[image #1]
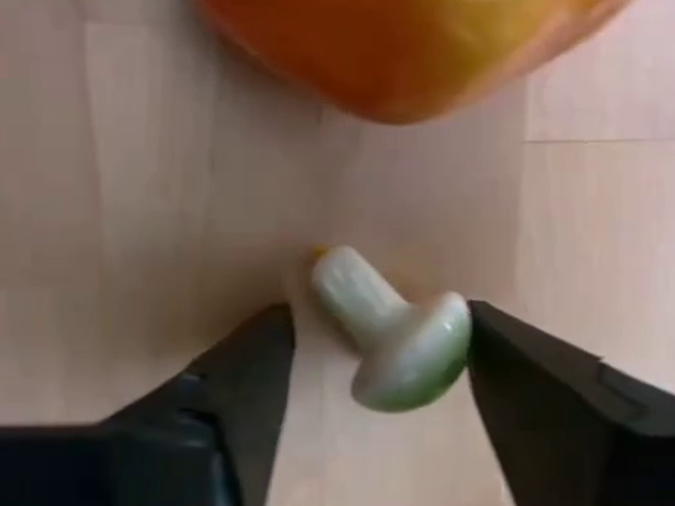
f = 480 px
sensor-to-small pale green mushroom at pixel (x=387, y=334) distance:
9 centimetres
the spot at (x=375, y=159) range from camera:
10 centimetres
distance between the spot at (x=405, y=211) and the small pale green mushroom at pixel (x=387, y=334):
3 centimetres
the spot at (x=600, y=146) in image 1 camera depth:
11 centimetres
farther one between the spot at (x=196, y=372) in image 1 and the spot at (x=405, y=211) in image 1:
the spot at (x=405, y=211) in image 1
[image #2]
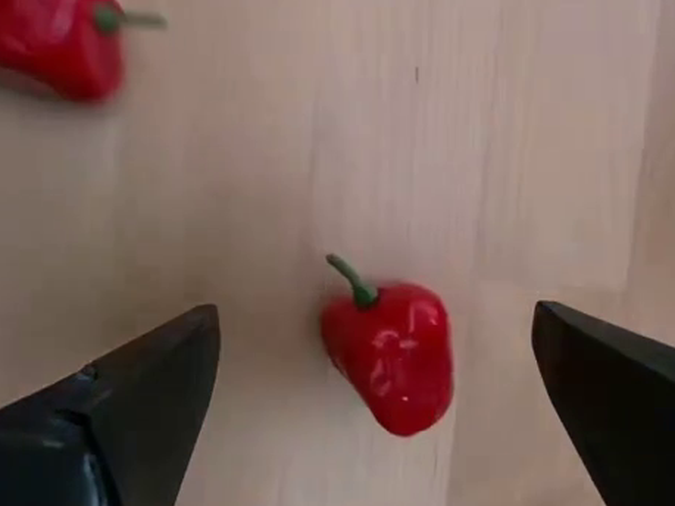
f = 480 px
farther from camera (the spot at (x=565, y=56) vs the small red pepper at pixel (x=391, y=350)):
the spot at (x=565, y=56)
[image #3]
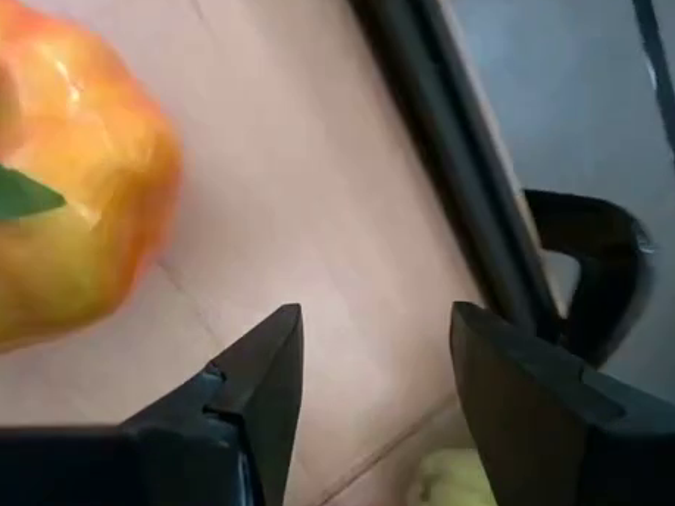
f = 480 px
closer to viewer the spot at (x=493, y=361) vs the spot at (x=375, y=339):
the spot at (x=493, y=361)
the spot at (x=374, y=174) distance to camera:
18 centimetres
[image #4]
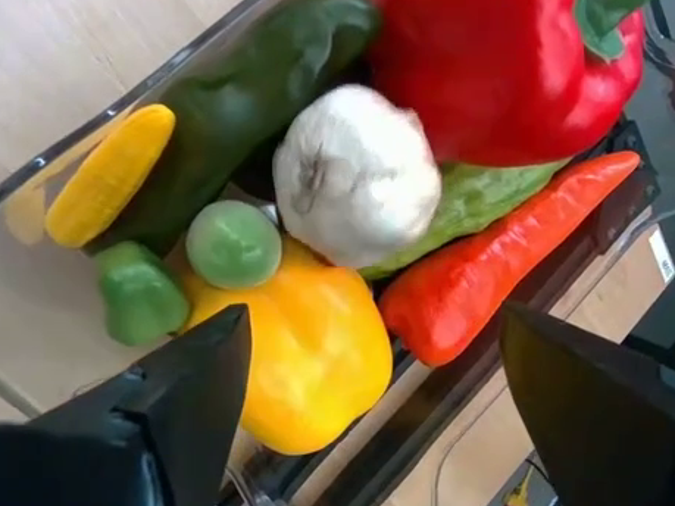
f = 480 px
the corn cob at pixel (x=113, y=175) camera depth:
13 centimetres
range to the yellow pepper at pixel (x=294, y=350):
16 centimetres
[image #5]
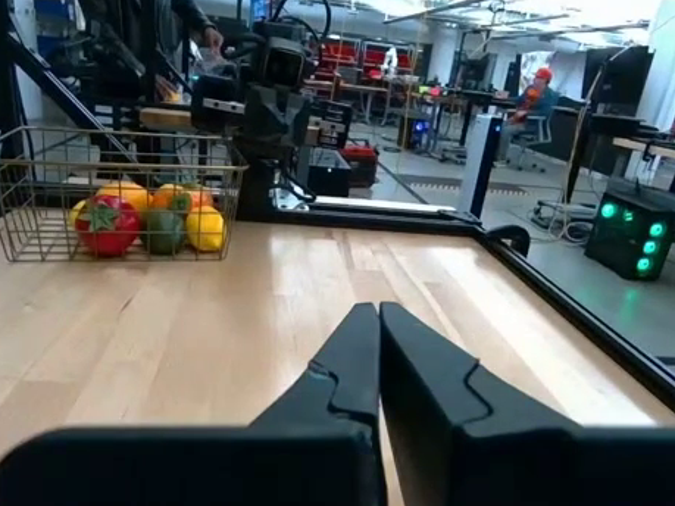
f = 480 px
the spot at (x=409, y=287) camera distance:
59 centimetres
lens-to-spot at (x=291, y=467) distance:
4 centimetres
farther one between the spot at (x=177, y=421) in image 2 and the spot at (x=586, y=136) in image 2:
the spot at (x=586, y=136) in image 2
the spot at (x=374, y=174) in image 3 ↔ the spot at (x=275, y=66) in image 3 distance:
5 centimetres
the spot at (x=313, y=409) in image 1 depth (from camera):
11 centimetres
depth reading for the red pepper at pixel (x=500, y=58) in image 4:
12 centimetres
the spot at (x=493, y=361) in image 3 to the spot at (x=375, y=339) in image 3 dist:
11 centimetres
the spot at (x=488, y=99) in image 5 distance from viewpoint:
459 centimetres
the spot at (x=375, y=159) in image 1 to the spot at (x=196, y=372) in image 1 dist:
6 centimetres
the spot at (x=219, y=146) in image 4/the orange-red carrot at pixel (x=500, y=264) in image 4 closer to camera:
the spot at (x=219, y=146) in image 4
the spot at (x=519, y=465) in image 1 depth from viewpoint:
8 centimetres
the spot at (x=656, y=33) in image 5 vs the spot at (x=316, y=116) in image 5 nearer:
the spot at (x=316, y=116) in image 5
